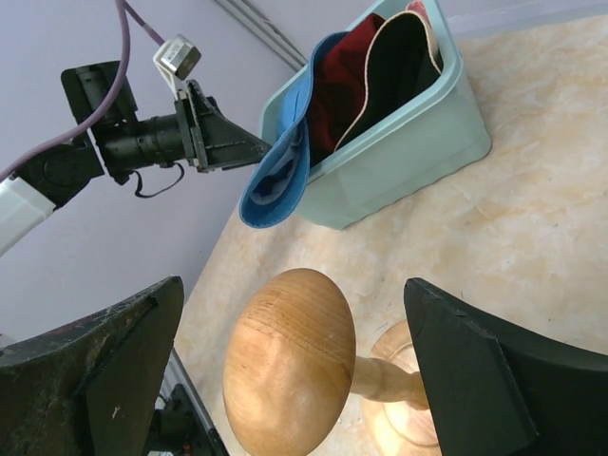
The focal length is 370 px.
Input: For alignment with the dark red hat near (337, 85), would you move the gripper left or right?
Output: right
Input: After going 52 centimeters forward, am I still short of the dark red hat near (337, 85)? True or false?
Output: False.
